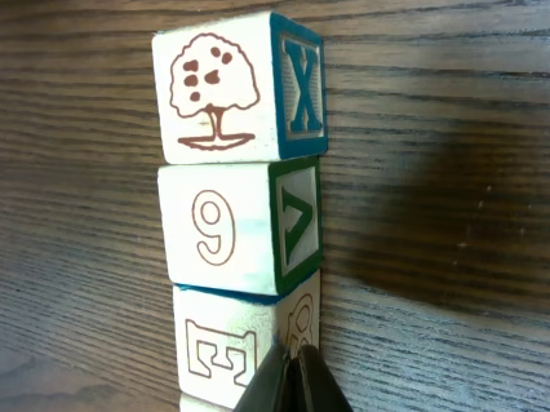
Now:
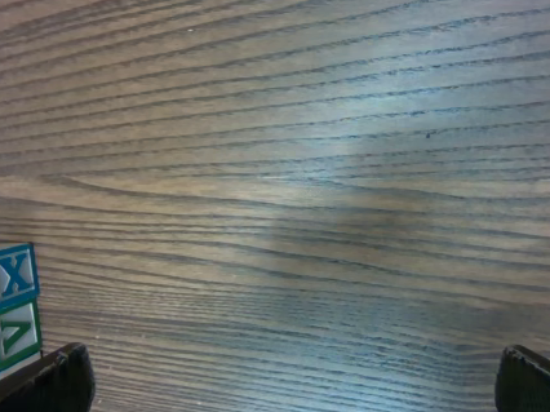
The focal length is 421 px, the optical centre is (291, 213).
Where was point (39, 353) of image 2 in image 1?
[319, 273]
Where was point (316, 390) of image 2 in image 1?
out of view
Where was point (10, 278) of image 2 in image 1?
[300, 95]
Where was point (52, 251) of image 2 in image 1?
[368, 51]
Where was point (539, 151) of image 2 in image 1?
out of view
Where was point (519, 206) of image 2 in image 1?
out of view
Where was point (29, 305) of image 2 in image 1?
[311, 171]
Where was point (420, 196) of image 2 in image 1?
out of view
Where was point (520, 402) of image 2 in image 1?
on the gripper
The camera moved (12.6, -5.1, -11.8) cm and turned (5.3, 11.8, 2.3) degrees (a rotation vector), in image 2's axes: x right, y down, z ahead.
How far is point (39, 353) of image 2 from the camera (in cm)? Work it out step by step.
Same point in image 1: (319, 273)
Lens distortion: small
Corrected for the turn = (319, 273) rotated by (-5.3, -11.8, -2.3) degrees = (235, 315)
Shift in x = 235 - 39 = 196 px
Pixels from centre = 235 - 291 = -56 px
Depth = (focal length · move right - pixels from centre · move ahead) / shift = (421 · 12.6 - (-56) · (-11.8)) / 196 = (5304.6 - 660.8) / 196 = 4643.8 / 196 = 23.7 cm
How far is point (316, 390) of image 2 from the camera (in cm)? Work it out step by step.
Same point in image 1: out of view, so can't triangulate
Estimated depth ≈ 20.3 cm
